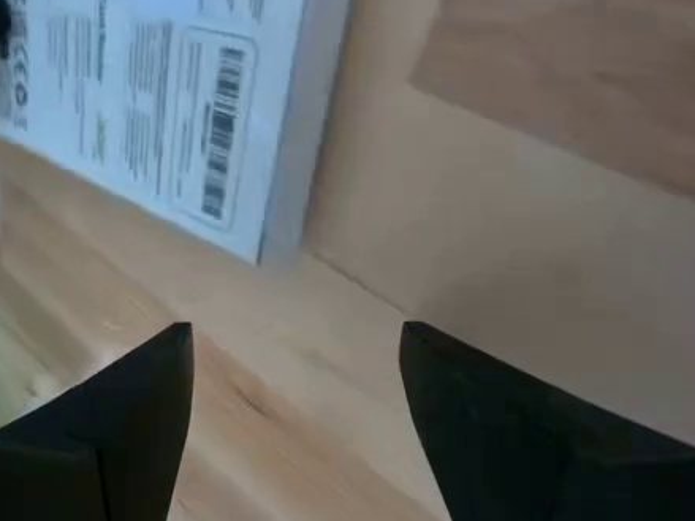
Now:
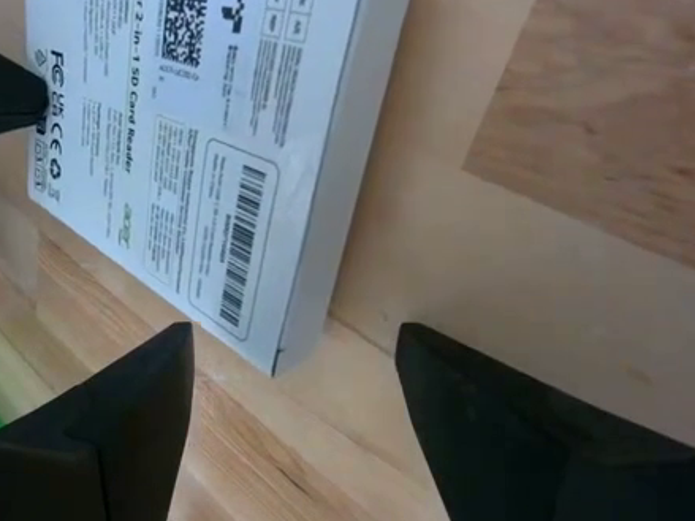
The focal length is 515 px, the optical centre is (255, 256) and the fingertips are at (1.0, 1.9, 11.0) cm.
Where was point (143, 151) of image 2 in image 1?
[115, 55]
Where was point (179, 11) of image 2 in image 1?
out of view
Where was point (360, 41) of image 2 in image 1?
out of view
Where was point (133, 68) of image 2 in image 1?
out of view
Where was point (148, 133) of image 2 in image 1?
[120, 35]
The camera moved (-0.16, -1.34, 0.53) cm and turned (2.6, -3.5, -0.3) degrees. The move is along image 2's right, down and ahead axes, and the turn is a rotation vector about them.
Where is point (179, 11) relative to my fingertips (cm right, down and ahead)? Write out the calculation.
In image 1: out of view, so can't triangulate
Depth by eye ≈ 11.8 cm
Right of the camera = (x − centre x) × depth / focal length = (179 − 255) × 11.8 / 515 = -1.7 cm
Down from the camera = (y − centre y) × depth / focal length = (11 − 256) × 11.8 / 515 = -5.6 cm
Offset = (right, down, depth) − fingertips = (-1.7, -5.6, 11.8) − (1.0, 1.9, 11.0) = (-2.7, -7.5, 0.8) cm
Would the fingertips close on that exact spot? no
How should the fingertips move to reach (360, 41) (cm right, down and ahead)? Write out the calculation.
In image 1: out of view, so can't triangulate
Depth by eye ≈ 9.3 cm
Right of the camera = (x − centre x) × depth / focal length = (360 − 255) × 9.3 / 515 = 1.9 cm
Down from the camera = (y − centre y) × depth / focal length = (41 − 256) × 9.3 / 515 = -3.9 cm
Offset = (right, down, depth) − fingertips = (1.9, -3.9, 9.3) − (1.0, 1.9, 11.0) = (0.9, -5.8, -1.7) cm
Would the fingertips close on that exact spot? no
